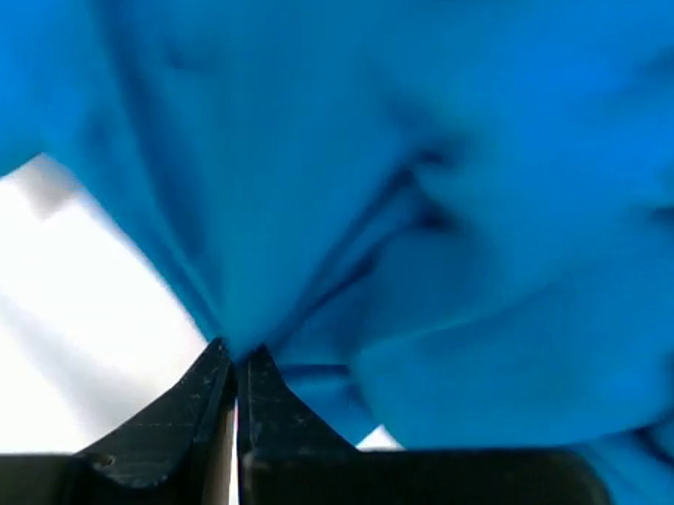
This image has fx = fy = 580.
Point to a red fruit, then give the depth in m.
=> no red fruit in view
